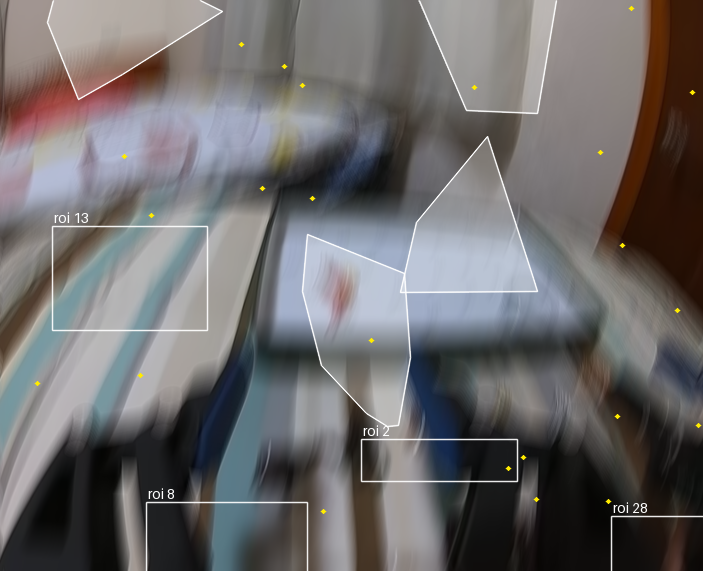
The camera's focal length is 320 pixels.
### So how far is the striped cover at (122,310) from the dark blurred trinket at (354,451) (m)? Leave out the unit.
0.218

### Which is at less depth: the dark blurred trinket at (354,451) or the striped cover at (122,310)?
dark blurred trinket

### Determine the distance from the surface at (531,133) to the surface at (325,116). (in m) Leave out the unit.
0.604

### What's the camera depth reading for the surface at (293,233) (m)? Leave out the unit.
0.358

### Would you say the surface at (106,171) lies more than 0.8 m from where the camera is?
No

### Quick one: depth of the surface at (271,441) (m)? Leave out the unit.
0.168

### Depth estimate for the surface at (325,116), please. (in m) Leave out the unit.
0.834

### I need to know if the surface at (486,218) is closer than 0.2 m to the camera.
No

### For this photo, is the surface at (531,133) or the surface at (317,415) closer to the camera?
surface at (317,415)

